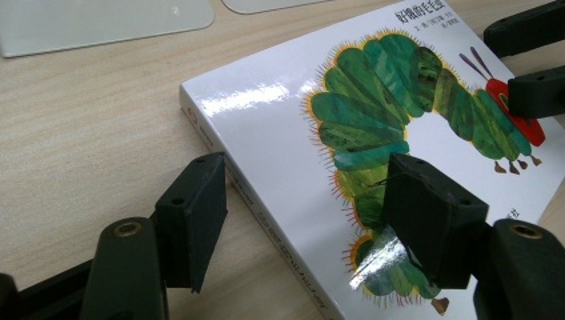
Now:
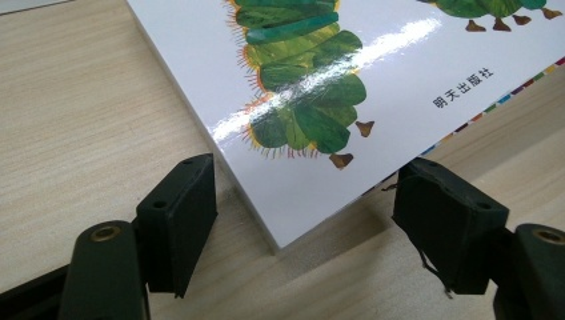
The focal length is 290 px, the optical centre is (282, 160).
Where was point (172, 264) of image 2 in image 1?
on the gripper
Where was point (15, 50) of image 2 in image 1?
[50, 111]
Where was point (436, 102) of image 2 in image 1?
hidden
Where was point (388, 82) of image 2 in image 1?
hidden
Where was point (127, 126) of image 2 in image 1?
hidden
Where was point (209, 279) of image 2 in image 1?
out of view
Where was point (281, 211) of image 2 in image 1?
out of view
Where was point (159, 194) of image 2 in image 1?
on the gripper
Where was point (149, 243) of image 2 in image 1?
on the gripper
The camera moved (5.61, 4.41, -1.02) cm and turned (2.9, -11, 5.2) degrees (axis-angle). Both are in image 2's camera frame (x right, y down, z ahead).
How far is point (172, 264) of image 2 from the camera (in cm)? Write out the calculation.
Same point in image 1: it moves with the camera, so can't triangulate
Depth by eye ≈ 6.3 cm
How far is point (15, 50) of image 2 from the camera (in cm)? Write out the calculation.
Same point in image 1: (50, 111)
Lens distortion: small
With the camera's turn undone = (50, 111) rotated by (-2.9, 11, -5.2) degrees = (129, 147)
Parallax in x = 129 - 15 = 114 px
Pixels from centre = 129 - 282 = -153 px
Depth = (focal length * move right - pixels from centre * move ahead) / parallax = (290 * 5.61 - (-153) * (-1.02)) / 114 = (1626.9 - 156.06) / 114 = 1470.84 / 114 = 12.9 cm
